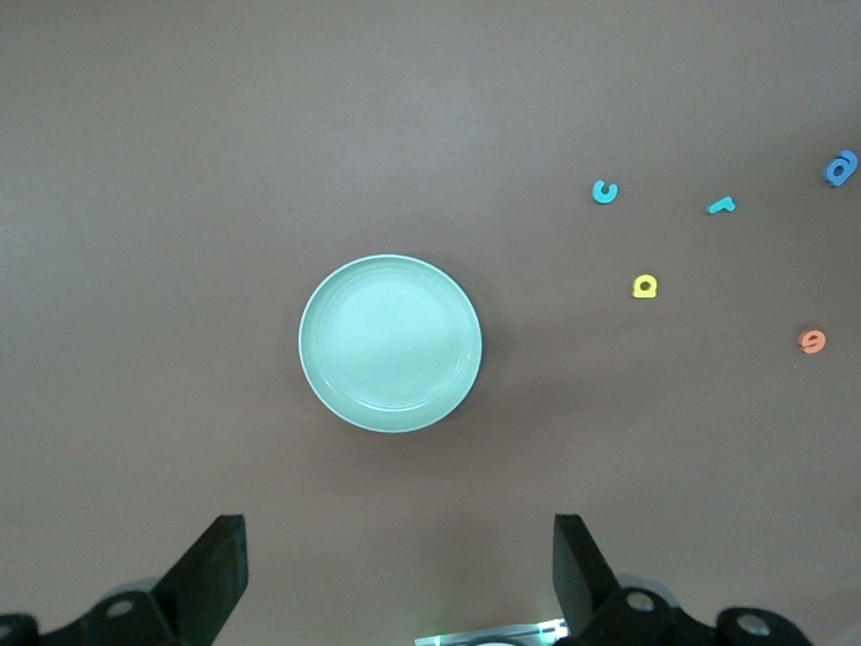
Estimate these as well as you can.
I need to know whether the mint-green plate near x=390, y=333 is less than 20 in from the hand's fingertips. Yes.
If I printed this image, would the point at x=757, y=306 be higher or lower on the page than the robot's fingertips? Higher.
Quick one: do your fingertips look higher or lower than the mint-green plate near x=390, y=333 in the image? Lower.
